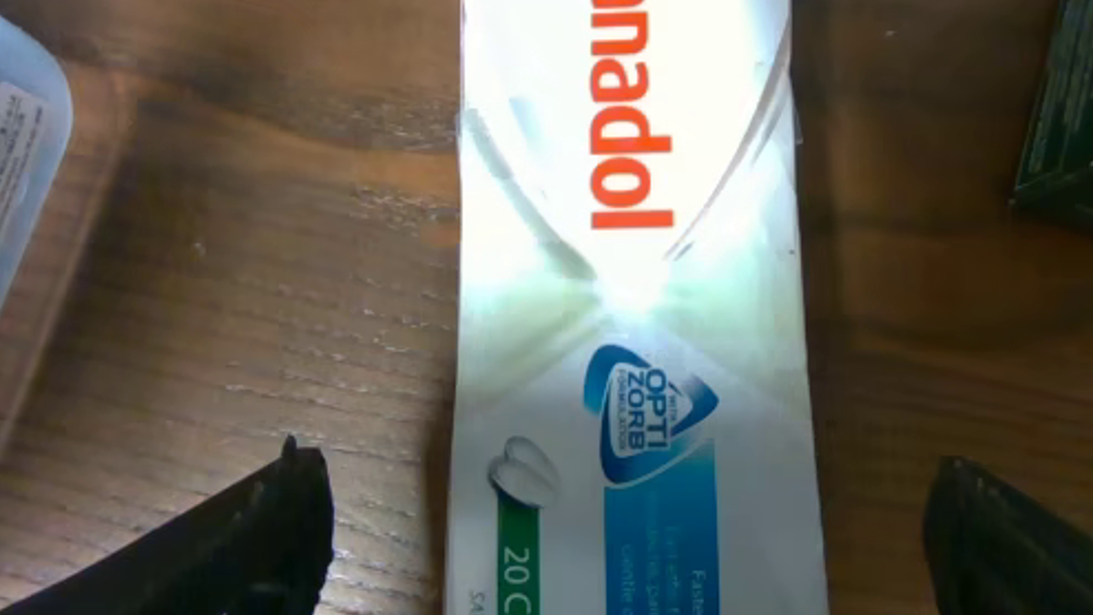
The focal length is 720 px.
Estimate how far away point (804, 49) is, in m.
0.137
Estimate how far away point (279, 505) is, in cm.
8.3
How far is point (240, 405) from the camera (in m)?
0.120
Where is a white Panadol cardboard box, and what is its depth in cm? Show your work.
Location: (640, 543)
Edges: (461, 275), (799, 275)
Span in pixels = 799 − 461 = 338 px
True span ≈ 4.7 cm
Distance = focal length × true span / span in pixels = 720 × 4.7 / 338 = 10.0 cm
